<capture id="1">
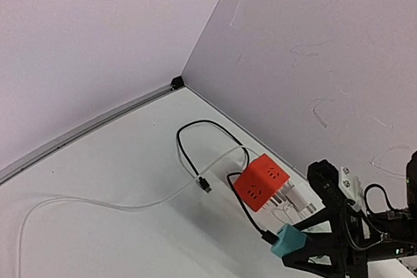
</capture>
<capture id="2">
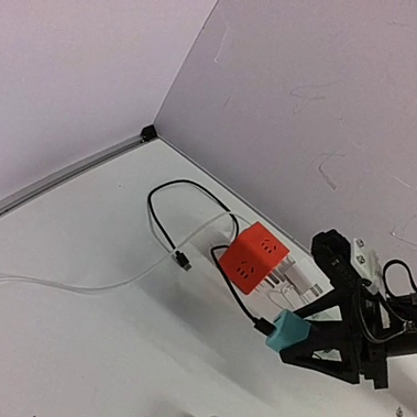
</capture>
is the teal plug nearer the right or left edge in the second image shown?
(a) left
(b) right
(b) right
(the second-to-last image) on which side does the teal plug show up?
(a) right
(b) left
(a) right
